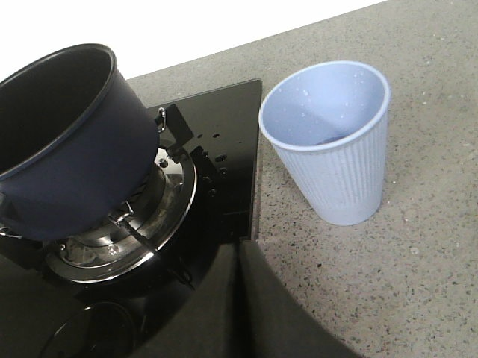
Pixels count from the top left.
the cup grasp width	0.079 m
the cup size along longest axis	0.112 m
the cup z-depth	0.290 m
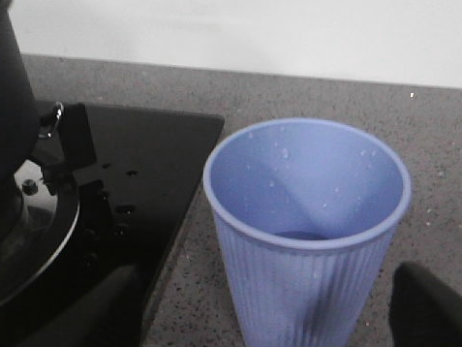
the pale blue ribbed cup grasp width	0.073 m
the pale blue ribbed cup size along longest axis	0.110 m
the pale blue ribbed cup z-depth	0.241 m
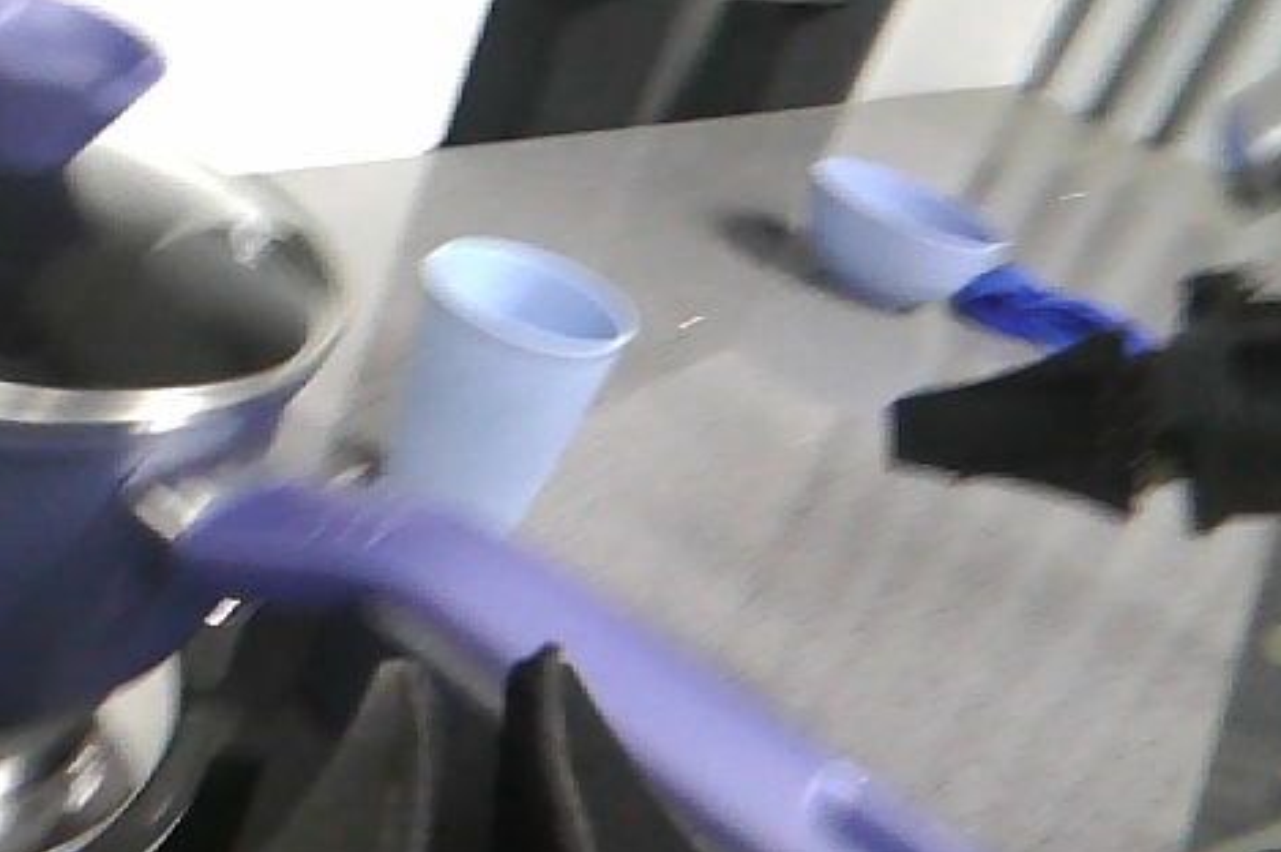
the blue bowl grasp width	0.114 m
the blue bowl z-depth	0.873 m
